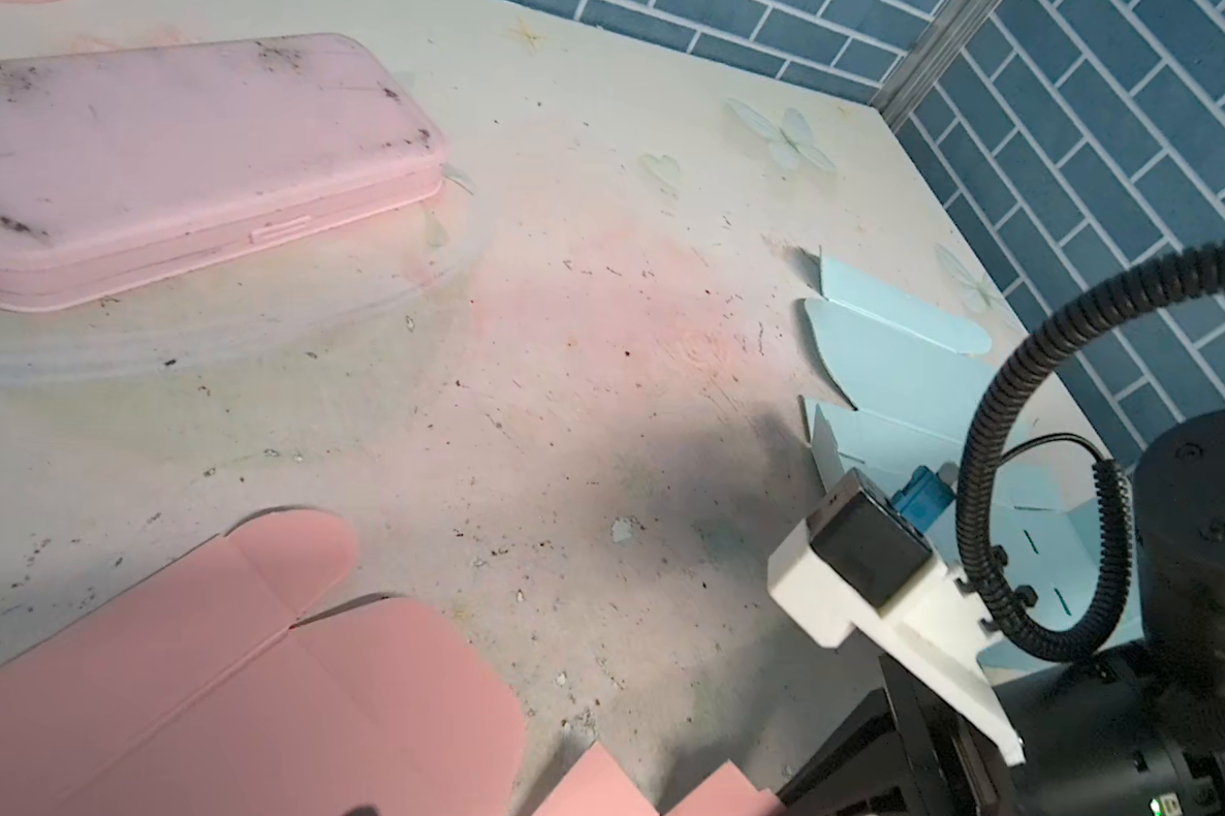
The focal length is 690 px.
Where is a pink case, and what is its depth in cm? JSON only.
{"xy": [87, 175], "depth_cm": 26.0}
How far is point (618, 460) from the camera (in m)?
0.355
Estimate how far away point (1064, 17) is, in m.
0.716
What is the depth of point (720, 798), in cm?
27.8
